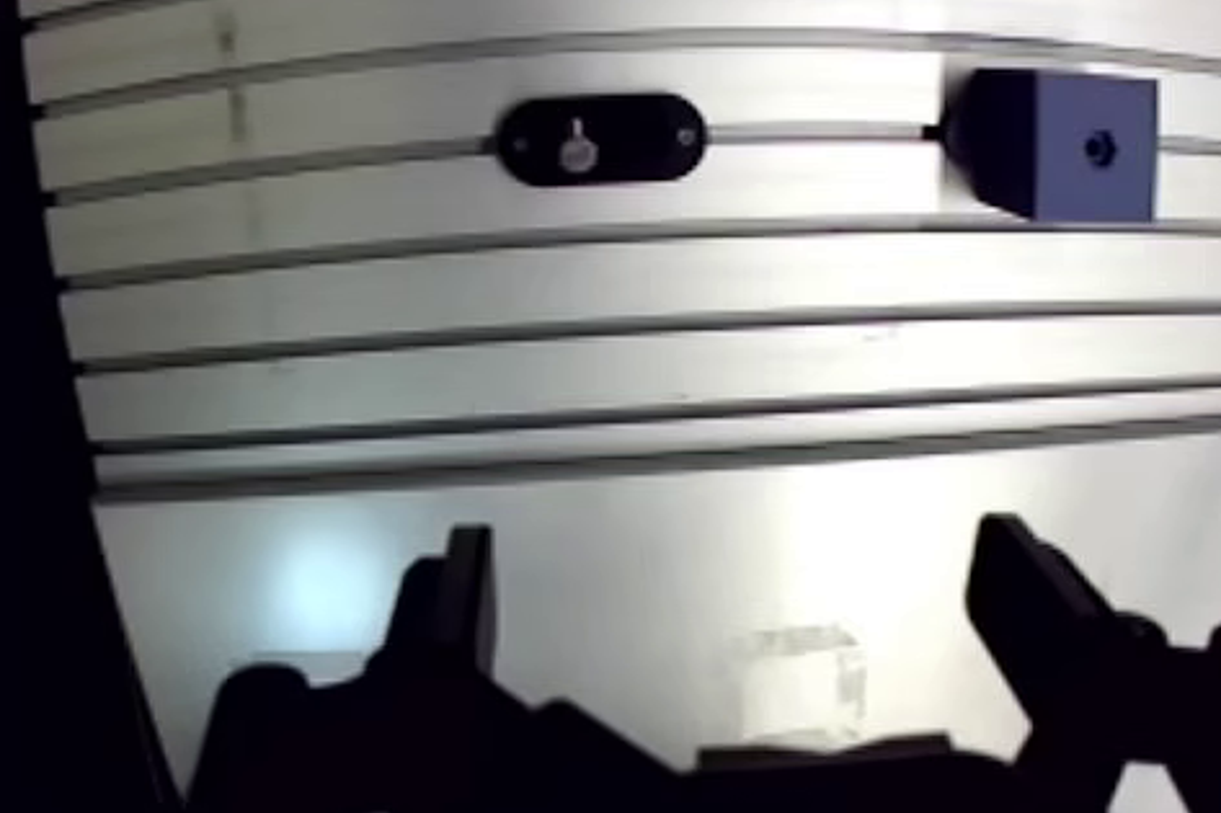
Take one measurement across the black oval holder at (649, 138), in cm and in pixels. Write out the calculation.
Real span ≈ 4.5 cm
Edge pixels: (593, 96), (598, 184)
Apparent span = sqrt((598 - 593)^2 + (184 - 96)^2) = 88 px
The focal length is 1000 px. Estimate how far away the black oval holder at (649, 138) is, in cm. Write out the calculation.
Depth = focal length * real span / apparent span = 1000 * 4.5 / 88 = 51.1 cm
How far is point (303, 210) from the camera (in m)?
0.496
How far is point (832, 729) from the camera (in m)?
0.599
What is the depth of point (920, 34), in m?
0.472
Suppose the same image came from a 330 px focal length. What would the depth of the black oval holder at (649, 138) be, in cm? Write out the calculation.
Depth = focal length * real span / apparent span = 330 * 4.5 / 88 = 16.9 cm
